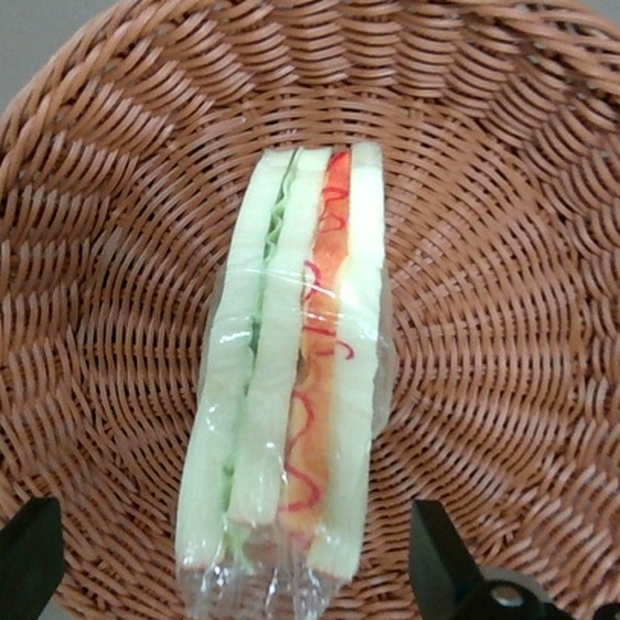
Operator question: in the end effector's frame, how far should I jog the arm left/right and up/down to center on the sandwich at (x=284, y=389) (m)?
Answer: right: 0.012 and up: 0.033
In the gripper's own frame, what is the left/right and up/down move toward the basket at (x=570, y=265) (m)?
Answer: right: 0.130 and up: 0.061
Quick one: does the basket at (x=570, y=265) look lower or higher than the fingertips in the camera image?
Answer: higher
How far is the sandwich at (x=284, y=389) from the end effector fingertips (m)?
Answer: 0.035
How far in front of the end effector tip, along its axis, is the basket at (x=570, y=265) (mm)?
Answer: 90
